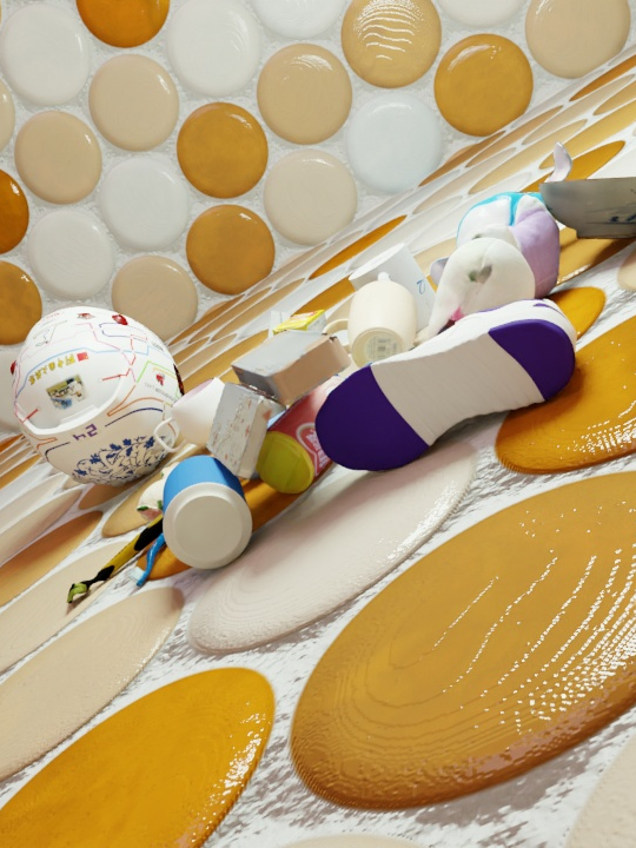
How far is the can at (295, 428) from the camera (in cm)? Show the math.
Opposite edges: (339, 376), (273, 490)
True span ≈ 12.8 cm
Apparent span = √((339 - 273)² + (490 - 376)²) = 132 px
Focal length ≈ 1080 px
Depth = focal length · true span / apparent span = 1080 · 12.8 / 132 = 104.7 cm
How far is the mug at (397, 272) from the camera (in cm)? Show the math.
Opposite edges: (372, 258), (421, 329)
True span ≈ 10.8 cm
Apparent span = √((421 - 372)² + (329 - 258)²) = 86 px
Depth = focal length · true span / apparent span = 1080 · 10.8 / 86 = 135.6 cm
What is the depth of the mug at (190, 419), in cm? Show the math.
Opposite edges: (219, 378), (169, 451)
True span ≈ 12.0 cm
Apparent span = √((219 - 169)² + (451 - 378)²) = 88 px
Depth = focal length · true span / apparent span = 1080 · 12.0 / 88 = 147.3 cm
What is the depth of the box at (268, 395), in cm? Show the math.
Opposite edges: (320, 332), (215, 458)
True span ≈ 15.3 cm
Apparent span = √((320 - 215)² + (458 - 332)²) = 164 px
Depth = focal length · true span / apparent span = 1080 · 15.3 / 164 = 100.8 cm
